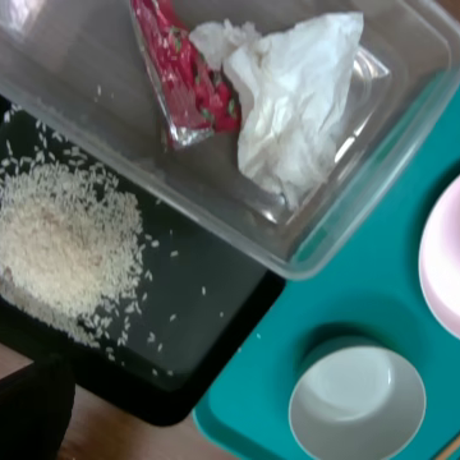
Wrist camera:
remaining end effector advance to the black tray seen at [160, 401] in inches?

8.1 inches

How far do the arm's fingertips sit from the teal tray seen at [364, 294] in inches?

11.9 inches

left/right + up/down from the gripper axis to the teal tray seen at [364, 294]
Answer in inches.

Right by 3.3 inches and down by 5.9 inches

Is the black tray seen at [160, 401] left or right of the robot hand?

Left

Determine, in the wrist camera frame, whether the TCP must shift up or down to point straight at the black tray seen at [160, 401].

Down

